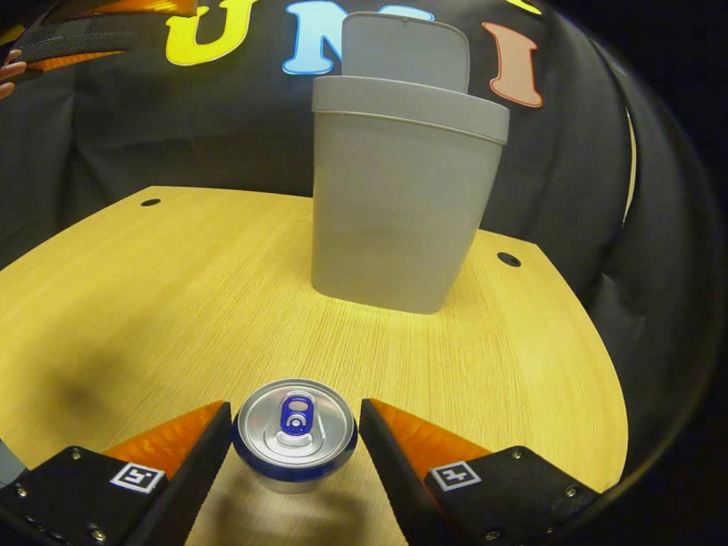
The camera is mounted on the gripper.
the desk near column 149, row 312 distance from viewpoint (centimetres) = 26.6
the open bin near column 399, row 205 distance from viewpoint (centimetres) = 27.9
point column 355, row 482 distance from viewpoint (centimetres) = 16.6
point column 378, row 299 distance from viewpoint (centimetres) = 35.4
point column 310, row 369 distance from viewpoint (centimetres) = 25.7
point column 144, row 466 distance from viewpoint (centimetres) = 5.5
